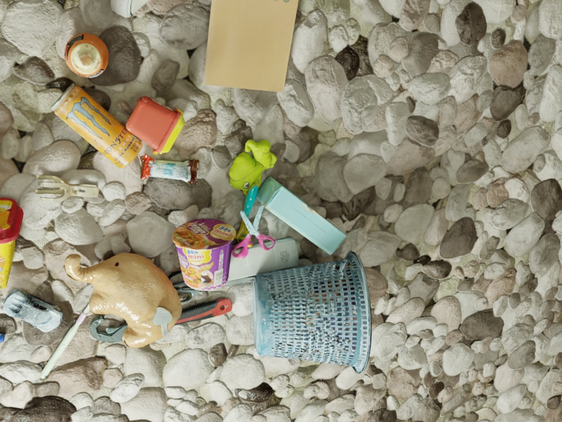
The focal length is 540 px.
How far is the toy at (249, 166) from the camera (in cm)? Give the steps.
Edge pixels: (268, 140), (235, 188)
Physical size ≈ 10.5 cm
Apparent size = √((268 − 235)² + (188 − 140)²) = 58 px
Distance from the camera = focal length × physical size / apparent size = 540 × 10.5 / 58 = 97.8 cm
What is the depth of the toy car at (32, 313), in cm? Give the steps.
Edge pixels: (5, 298), (60, 324)
Physical size ≈ 10.7 cm
Apparent size = √((60 − 5)² + (324 − 298)²) = 61 px
Distance from the camera = focal length × physical size / apparent size = 540 × 10.7 / 61 = 94.7 cm
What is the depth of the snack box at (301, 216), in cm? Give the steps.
Edge pixels: (260, 186), (338, 246)
Physical size ≈ 18.5 cm
Apparent size = √((338 − 260)² + (246 − 186)²) = 98 px
Distance from the camera = focal length × physical size / apparent size = 540 × 18.5 / 98 = 101.9 cm
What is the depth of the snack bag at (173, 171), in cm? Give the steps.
Edge pixels: (141, 166), (197, 172)
Physical size ≈ 9.8 cm
Apparent size = √((197 − 141)² + (172 − 166)²) = 56 px
Distance from the camera = focal length × physical size / apparent size = 540 × 9.8 / 56 = 94.5 cm
